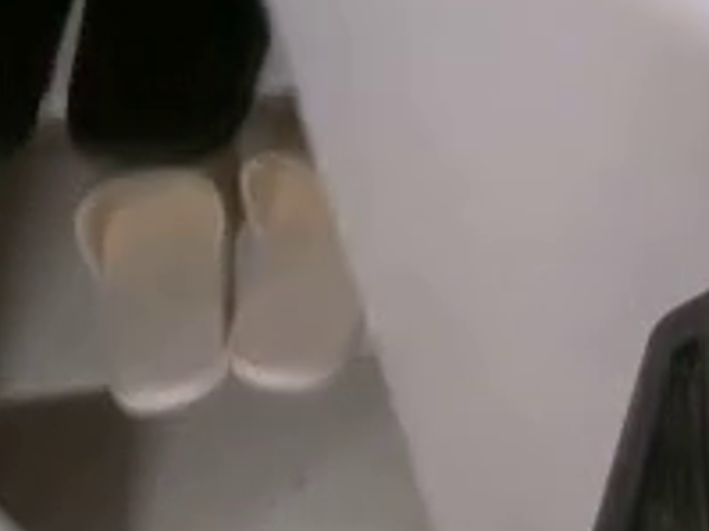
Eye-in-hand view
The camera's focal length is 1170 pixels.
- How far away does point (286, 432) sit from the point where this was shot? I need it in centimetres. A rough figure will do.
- 108 centimetres
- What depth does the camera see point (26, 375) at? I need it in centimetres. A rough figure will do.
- 85 centimetres
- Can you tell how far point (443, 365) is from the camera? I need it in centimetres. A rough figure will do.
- 58 centimetres
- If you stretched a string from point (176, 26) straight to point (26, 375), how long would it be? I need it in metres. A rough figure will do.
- 0.32 metres
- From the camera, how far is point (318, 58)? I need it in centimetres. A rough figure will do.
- 48 centimetres
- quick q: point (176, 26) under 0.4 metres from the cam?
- no
